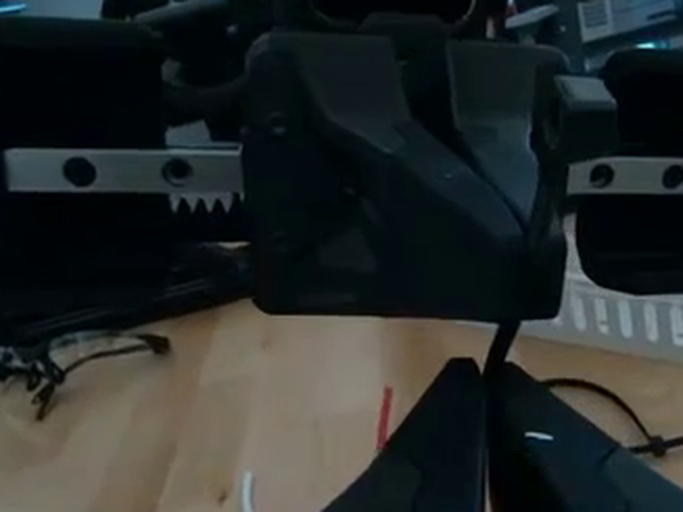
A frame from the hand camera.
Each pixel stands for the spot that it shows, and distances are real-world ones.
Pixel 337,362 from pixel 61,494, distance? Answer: 18.1 centimetres
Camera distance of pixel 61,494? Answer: 41.3 centimetres
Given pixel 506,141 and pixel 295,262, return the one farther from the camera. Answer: pixel 295,262
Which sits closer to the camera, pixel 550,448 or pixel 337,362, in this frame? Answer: pixel 550,448
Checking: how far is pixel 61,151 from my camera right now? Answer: 15.2 centimetres
